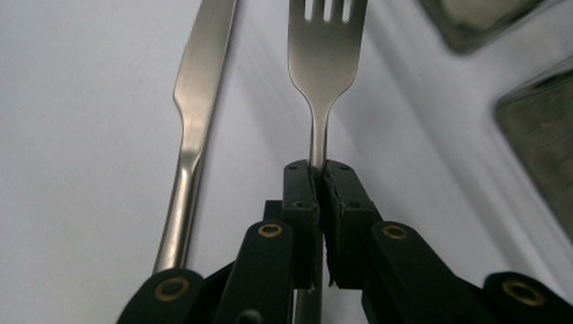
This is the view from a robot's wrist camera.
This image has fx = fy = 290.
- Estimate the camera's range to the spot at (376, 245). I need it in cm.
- I'd say 6.6 cm.
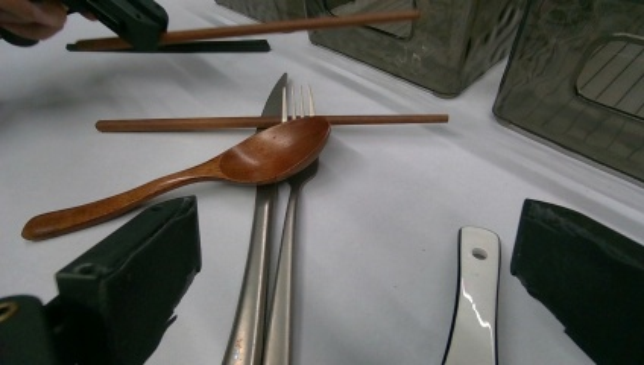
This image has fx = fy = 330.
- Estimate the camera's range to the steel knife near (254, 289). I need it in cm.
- I'd say 14.6 cm.
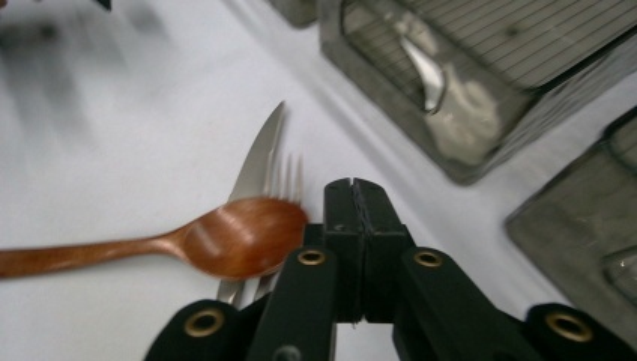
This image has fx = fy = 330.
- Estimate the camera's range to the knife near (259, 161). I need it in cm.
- I'd say 19.5 cm.
